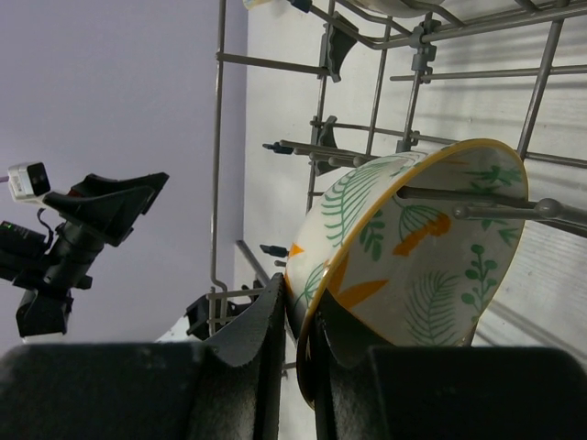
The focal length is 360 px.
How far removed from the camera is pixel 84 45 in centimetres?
70.7

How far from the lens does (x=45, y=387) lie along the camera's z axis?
31 mm

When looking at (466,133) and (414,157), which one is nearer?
(414,157)

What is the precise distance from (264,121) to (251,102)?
0.107 m

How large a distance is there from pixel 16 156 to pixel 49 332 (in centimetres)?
41.1

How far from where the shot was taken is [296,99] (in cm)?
53.3

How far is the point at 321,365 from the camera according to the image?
0.131ft

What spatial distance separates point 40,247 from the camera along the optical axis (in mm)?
480

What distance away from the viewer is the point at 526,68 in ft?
0.673

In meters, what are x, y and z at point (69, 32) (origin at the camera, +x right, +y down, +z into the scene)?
(-0.450, -0.376, 0.692)

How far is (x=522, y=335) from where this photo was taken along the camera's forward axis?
0.712ft

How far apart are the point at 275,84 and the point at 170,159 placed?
1.131ft

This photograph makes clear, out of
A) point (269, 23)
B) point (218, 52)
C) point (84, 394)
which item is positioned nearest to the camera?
point (84, 394)

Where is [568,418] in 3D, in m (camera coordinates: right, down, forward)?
(0.022, 0.016, 0.030)

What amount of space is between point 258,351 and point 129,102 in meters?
0.833

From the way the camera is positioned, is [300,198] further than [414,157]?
Yes

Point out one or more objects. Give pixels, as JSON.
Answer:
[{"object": "grey wire tine", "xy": [500, 213]}]

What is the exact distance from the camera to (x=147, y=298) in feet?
2.989
